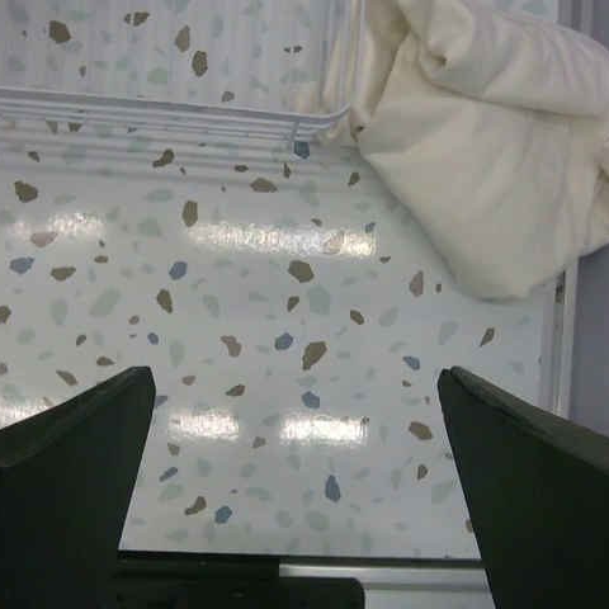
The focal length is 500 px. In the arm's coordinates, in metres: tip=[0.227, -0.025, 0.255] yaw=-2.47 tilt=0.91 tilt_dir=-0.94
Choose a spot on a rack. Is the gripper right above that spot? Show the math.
Rack: pixel (208, 66)
Going straight down, the gripper lands at: (283, 344)
Error right in the picture ≈ -0.060 m
Error up in the picture ≈ 0.220 m
Picture right, in the arm's axes = (cos(yaw), sin(yaw)) = (cos(-2.47), sin(-2.47)) = (-0.783, -0.622)
Picture up, in the arm's axes = (-sin(yaw), cos(yaw)) = (0.622, -0.783)
Move = error right · picture right + error up · picture up = -0.060 · (-0.783, -0.622) + 0.220 · (0.622, -0.783) = (0.184, -0.135) m
Target = tip + move = (0.227, -0.025) + (0.184, -0.135) = (0.411, -0.160) m
Distance to move = √(0.184² + (-0.135)²) = 0.228 m
Lined up (within 0.02 m)? 0.228 ≥ 0.02, so no
